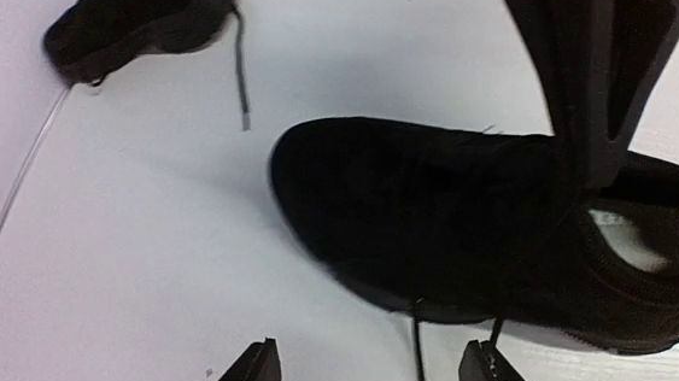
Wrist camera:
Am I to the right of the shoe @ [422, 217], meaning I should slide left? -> No
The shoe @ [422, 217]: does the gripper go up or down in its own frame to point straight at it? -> It's down.
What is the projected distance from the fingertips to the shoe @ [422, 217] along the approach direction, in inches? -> The shoe @ [422, 217]: 3.8 in.
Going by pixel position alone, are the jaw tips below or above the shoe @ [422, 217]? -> The jaw tips appear below the shoe @ [422, 217] in the picture.
